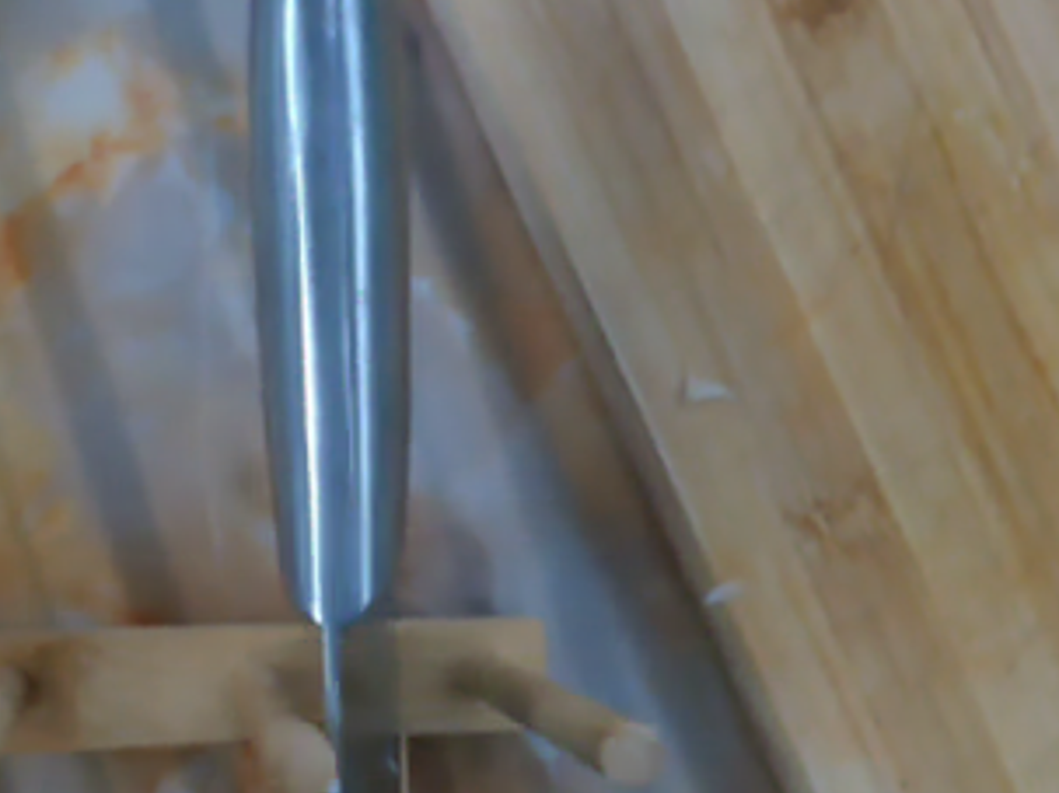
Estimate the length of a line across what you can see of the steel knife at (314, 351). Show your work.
Real span: about 2.0 cm
Endpoints: (263, 353), (407, 349)
Span in pixels = sqrt((407 - 263)^2 + (353 - 349)^2) = 144 px
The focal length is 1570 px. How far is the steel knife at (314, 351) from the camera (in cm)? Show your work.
Depth = focal length * real span / span in pixels = 1570 * 2.0 / 144 = 21.8 cm
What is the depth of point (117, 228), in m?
0.308
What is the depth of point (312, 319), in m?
0.217
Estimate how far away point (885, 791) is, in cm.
30.7
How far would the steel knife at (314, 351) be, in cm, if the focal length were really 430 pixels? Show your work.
Depth = focal length * real span / span in pixels = 430 * 2.0 / 144 = 6.0 cm
